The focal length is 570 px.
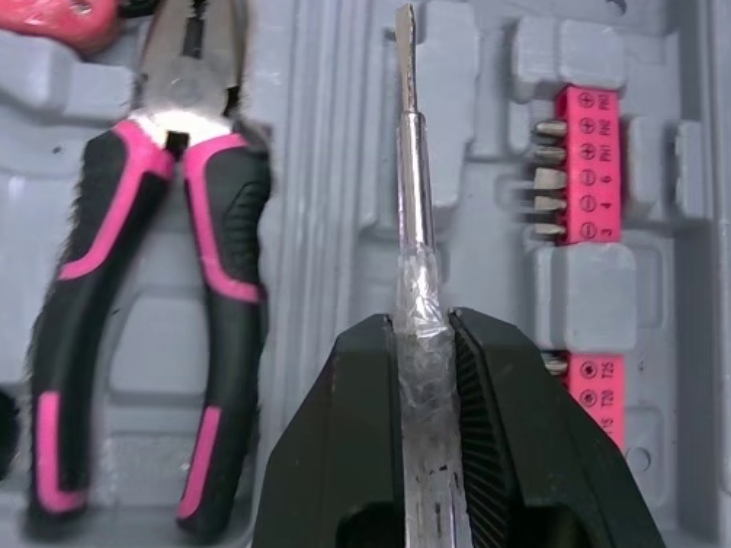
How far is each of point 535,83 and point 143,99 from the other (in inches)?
4.27

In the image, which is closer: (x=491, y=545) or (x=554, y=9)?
(x=491, y=545)

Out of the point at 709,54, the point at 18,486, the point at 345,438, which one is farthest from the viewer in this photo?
the point at 709,54

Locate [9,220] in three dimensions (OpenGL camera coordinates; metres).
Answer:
(-0.093, 0.014, -0.152)

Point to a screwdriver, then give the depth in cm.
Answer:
(412, 166), 11.2 cm

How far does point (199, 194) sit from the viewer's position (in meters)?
0.147

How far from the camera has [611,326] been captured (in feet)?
0.501

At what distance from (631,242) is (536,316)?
0.133ft

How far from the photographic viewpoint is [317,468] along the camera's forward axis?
0.062 m

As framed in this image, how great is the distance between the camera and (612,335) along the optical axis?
0.152m

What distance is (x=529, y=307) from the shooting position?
15.9 cm

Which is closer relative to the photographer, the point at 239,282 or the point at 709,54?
the point at 239,282

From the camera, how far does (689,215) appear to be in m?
0.163

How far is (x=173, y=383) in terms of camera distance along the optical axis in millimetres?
150

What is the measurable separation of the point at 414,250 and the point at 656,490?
114 mm

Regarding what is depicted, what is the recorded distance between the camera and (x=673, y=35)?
0.174 m

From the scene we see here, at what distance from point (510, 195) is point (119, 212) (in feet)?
0.349

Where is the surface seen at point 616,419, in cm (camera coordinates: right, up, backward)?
(6.7, -3.9, -15.1)
